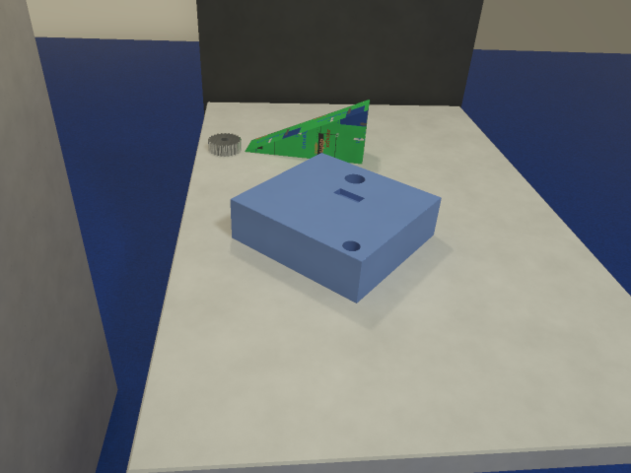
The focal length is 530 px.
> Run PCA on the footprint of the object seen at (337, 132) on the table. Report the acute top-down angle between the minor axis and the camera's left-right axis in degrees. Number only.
84
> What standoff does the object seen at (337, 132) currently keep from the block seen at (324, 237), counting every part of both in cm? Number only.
9.5
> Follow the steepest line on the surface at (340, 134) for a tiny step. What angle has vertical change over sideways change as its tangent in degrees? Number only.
90
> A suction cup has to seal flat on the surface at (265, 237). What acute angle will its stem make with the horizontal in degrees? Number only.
0
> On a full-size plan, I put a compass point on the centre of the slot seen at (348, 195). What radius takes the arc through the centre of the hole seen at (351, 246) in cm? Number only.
11.1
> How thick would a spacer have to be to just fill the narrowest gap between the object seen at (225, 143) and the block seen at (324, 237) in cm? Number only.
16.9
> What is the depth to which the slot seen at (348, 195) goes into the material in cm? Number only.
0.8
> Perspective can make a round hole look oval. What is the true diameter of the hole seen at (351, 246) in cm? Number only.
2.0
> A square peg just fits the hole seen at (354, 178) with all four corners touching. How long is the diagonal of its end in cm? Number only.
2.7
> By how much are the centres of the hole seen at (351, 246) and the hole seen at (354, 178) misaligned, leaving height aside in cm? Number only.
15.7
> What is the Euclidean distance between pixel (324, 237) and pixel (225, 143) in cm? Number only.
36.0
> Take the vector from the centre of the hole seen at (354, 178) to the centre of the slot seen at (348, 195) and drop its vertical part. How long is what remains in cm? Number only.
4.7
